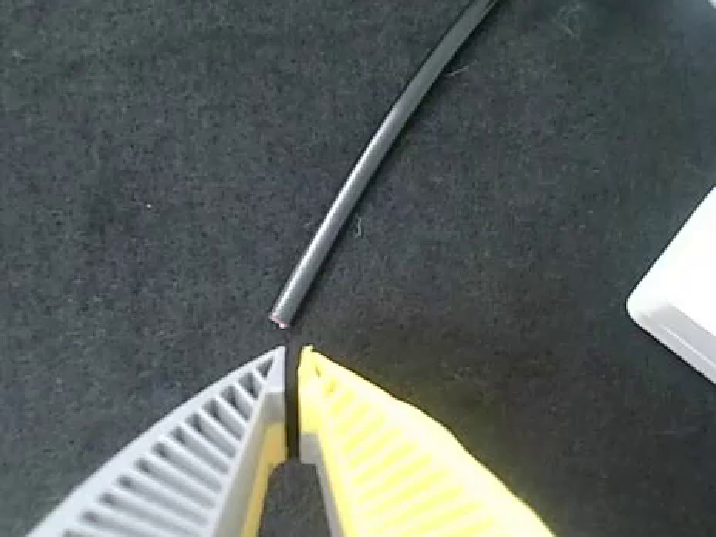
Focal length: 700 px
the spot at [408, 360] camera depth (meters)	0.143
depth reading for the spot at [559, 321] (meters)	0.143
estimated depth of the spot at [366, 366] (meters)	0.142
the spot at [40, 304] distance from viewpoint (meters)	0.146
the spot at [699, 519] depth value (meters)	0.136
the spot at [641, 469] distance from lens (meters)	0.138
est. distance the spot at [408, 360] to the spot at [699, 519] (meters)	0.062
